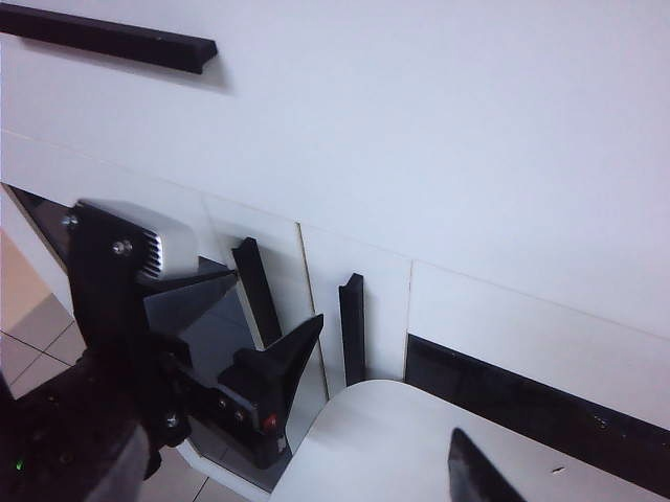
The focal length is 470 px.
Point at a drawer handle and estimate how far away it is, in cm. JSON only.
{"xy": [169, 49], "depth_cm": 21.1}
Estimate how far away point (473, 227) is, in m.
0.216
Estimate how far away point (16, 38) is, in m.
0.276
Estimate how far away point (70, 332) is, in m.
1.351
